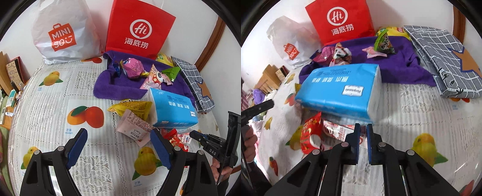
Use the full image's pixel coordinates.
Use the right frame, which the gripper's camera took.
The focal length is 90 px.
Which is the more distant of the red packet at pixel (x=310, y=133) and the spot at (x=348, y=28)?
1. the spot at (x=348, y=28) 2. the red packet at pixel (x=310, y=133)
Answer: 1.
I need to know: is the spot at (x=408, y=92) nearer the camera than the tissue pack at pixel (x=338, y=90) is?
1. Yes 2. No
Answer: 2.
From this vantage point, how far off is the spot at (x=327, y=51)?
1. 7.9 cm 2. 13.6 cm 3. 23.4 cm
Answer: 3.
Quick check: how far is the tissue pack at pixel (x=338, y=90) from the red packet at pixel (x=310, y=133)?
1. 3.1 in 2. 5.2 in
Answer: 1.
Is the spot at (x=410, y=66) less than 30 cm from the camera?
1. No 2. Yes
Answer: 2.
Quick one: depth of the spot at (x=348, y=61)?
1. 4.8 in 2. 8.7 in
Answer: 2.
